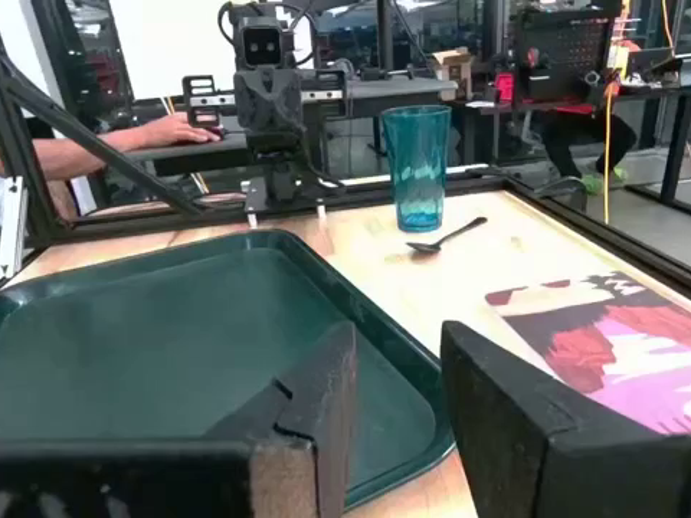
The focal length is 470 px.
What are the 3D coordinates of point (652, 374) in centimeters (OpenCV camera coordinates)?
(21.7, 8.2, 32.3)

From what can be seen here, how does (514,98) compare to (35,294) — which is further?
(514,98)

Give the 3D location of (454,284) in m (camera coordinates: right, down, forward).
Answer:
(0.114, 0.026, 0.487)

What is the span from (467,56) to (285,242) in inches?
86.69

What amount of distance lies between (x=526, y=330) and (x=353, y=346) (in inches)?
13.07

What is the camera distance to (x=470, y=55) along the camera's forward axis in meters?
2.424

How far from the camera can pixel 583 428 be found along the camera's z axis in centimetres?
6.0

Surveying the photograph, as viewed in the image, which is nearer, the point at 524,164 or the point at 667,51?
the point at 667,51

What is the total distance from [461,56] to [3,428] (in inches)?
98.48

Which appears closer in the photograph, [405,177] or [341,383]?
[341,383]

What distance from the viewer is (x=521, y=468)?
0.214 feet

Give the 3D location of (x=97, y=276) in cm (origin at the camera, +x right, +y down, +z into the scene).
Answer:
(-29.5, 2.2, 56.3)

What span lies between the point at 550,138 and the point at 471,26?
97.6cm

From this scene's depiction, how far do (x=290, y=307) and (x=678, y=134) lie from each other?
3.254m

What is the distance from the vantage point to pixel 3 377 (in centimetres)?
40.3

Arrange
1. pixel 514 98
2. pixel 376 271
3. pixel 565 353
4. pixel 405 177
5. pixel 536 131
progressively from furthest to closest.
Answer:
pixel 536 131 → pixel 514 98 → pixel 405 177 → pixel 376 271 → pixel 565 353

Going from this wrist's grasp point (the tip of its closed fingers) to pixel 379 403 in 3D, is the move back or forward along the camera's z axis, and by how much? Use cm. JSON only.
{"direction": "forward", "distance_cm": 22.3}

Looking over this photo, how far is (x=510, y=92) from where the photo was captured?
7.646 feet

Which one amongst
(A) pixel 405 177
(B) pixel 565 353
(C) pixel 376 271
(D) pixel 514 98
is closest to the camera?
(B) pixel 565 353

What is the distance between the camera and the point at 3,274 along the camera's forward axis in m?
0.604

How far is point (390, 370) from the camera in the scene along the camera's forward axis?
14.30 inches

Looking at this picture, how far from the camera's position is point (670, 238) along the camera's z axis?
2567 mm

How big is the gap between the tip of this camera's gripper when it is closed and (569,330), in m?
0.326

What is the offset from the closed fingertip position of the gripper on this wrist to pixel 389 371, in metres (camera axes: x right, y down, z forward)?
(0.021, 0.068, 0.253)

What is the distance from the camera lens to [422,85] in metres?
1.250

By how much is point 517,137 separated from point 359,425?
12.576 ft

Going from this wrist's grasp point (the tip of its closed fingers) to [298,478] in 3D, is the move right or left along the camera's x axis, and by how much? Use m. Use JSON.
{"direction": "left", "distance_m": 0.018}
